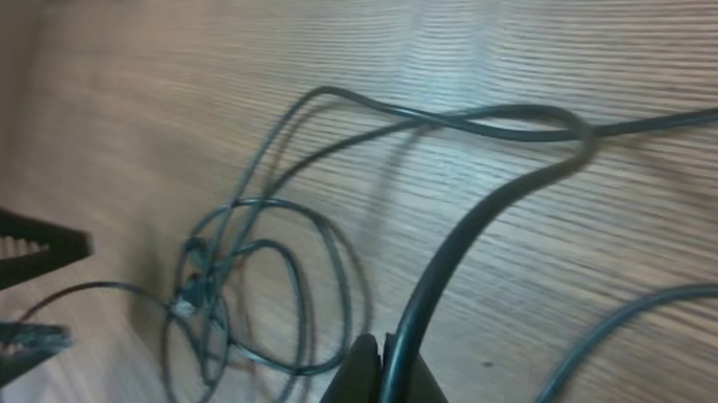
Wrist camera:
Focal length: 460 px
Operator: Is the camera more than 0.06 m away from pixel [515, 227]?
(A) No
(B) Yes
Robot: (B)
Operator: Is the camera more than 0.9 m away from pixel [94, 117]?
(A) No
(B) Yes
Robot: (A)
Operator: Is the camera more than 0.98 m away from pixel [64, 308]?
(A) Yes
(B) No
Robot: (B)
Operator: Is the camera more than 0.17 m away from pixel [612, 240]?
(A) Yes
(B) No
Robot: (B)
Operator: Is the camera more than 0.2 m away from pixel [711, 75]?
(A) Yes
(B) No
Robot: (B)
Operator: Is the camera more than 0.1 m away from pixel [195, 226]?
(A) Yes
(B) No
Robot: (A)
